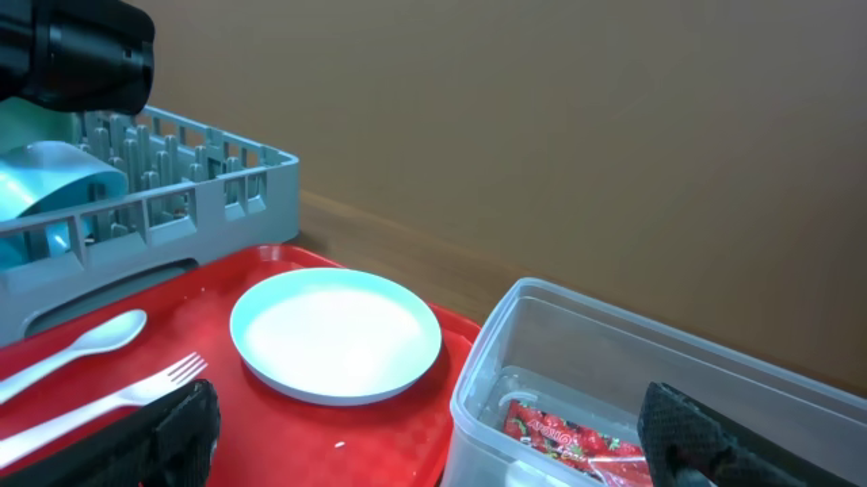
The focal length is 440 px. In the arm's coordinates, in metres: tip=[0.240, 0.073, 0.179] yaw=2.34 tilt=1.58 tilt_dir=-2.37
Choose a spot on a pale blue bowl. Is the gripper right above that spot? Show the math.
Pale blue bowl: at (39, 176)
Where the gripper would land: below the picture
Offset right in the picture ≈ -0.277 m
Offset up in the picture ≈ 0.235 m
Picture right, in the arm's axes = (cos(yaw), sin(yaw)) = (cos(2.34), sin(2.34)) = (-0.696, 0.718)
Picture up, in the arm's axes = (-sin(yaw), cos(yaw)) = (-0.718, -0.696)
Move = offset right * picture right + offset up * picture up = -0.277 * (-0.696, 0.718) + 0.235 * (-0.718, -0.696) = (0.024, -0.362) m
Goal = tip + move = (0.240, 0.073) + (0.024, -0.362) = (0.264, -0.289) m
Distance to move = sqrt(0.024^2 + (-0.362)^2) = 0.363 m
Lined up (within 0.02 m)? 0.363 >= 0.02, so no
